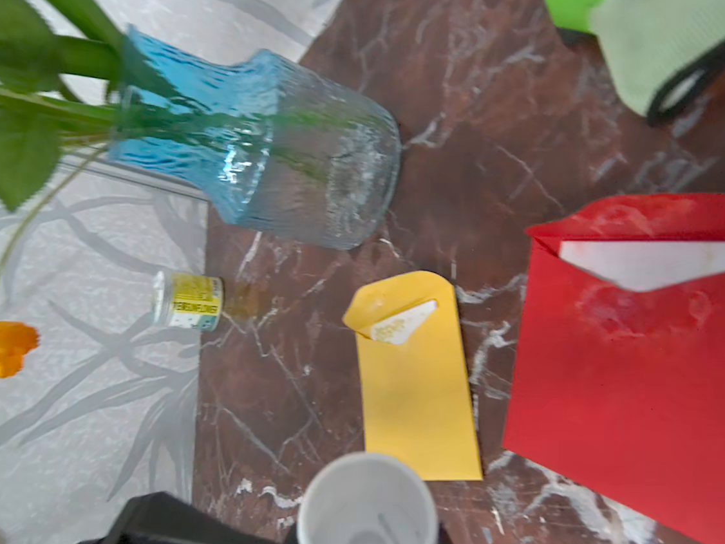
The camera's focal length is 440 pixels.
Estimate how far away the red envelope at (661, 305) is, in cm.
17.0
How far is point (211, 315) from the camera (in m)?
0.664
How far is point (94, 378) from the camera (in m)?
0.693
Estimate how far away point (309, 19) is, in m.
0.535
